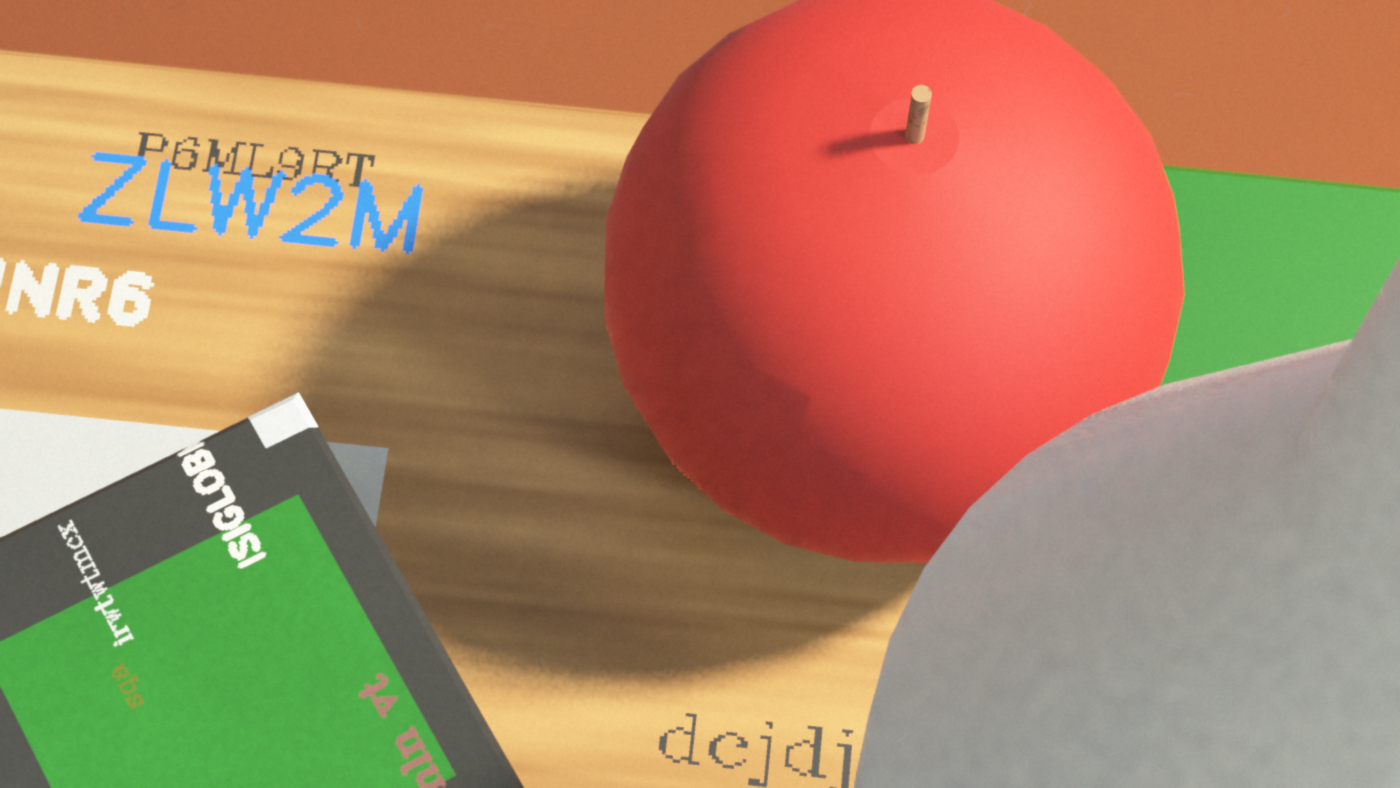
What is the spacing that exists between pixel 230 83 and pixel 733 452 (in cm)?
12.3

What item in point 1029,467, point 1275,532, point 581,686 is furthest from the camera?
point 581,686

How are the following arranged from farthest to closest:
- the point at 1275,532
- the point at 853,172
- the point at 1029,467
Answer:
the point at 853,172
the point at 1029,467
the point at 1275,532

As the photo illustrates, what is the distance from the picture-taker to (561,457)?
44.8 cm

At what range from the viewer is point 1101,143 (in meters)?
0.40

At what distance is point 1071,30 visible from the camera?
124.6cm

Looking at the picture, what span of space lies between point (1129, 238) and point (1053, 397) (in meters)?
0.02

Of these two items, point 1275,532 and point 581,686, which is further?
point 581,686

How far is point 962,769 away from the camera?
0.22 meters

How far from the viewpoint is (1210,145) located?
4.014 feet

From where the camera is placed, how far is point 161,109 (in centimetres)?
47.3

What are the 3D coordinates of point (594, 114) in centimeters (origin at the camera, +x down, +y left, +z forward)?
(-4.4, 1.6, 47.4)

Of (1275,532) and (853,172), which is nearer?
(1275,532)

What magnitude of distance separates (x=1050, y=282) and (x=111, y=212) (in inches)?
6.15

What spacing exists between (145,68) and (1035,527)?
28.4 centimetres

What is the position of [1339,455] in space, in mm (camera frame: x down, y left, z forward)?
(4, -36, 173)

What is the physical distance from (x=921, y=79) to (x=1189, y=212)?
0.09 meters

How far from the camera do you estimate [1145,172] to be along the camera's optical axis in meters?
0.40

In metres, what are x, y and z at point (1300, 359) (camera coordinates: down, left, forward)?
(-0.002, -0.041, 0.206)

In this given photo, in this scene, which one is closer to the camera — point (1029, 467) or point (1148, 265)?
point (1029, 467)

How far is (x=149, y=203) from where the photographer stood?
1.526ft

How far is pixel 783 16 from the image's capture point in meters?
0.41

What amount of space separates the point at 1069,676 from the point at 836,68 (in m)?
0.20
